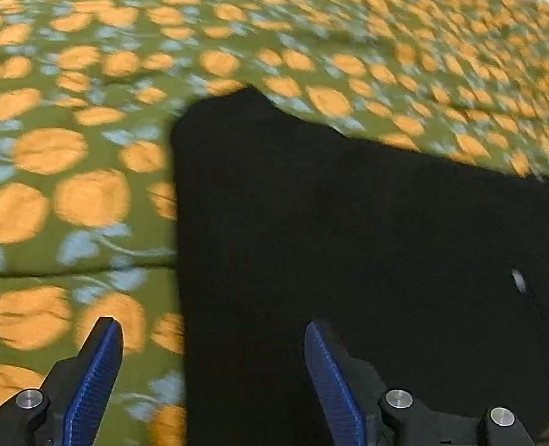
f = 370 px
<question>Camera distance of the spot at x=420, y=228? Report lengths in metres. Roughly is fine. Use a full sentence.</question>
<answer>The range from the camera to the spot at x=420, y=228 is 0.23 m.</answer>
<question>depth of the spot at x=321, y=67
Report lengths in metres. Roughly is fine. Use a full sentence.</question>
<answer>Seen from the camera, the spot at x=321, y=67 lies at a depth of 0.40 m.</answer>
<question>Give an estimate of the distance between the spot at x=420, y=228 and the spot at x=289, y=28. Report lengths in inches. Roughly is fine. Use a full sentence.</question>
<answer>The 3D distance between the spot at x=420, y=228 and the spot at x=289, y=28 comes to 12 in.</answer>
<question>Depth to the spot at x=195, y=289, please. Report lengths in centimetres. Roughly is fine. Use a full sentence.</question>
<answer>The range from the camera to the spot at x=195, y=289 is 19 cm.</answer>
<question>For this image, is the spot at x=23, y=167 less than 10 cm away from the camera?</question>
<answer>no</answer>
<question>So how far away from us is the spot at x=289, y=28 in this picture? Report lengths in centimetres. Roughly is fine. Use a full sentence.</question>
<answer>The camera sees the spot at x=289, y=28 at a depth of 40 cm.</answer>
